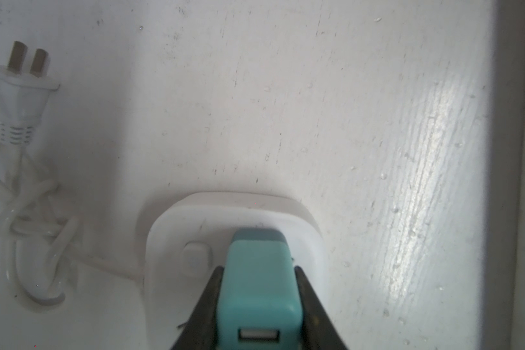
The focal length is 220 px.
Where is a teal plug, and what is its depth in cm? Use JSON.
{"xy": [259, 316], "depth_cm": 6.4}
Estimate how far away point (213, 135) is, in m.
0.137
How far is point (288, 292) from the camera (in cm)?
6.8
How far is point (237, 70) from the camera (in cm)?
13.2
